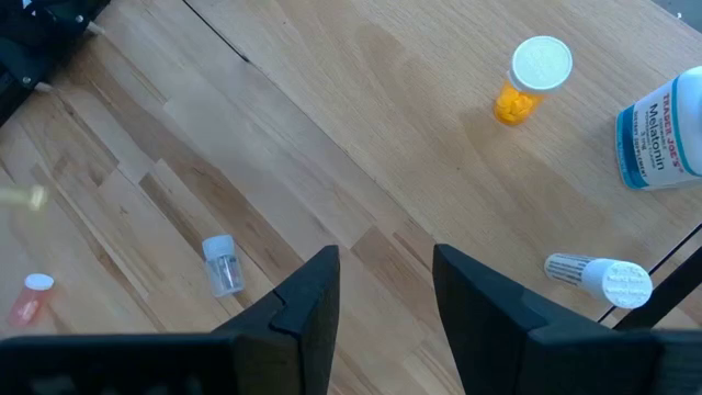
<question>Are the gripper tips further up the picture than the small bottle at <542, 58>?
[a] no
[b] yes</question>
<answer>a</answer>
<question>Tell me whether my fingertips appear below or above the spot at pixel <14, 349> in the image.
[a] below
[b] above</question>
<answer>b</answer>
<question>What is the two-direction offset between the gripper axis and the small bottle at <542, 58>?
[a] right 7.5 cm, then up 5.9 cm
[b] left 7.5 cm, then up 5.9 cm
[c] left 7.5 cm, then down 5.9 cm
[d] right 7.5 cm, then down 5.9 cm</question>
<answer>a</answer>
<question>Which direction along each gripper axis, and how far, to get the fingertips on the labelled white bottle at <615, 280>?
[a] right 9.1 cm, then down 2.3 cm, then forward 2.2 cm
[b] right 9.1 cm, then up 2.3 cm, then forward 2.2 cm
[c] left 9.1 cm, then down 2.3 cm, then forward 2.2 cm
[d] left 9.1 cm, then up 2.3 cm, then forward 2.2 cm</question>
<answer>a</answer>
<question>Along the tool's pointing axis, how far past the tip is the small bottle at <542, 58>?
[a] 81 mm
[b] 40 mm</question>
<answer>a</answer>
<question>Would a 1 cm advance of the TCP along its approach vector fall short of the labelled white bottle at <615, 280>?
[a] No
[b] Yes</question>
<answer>b</answer>
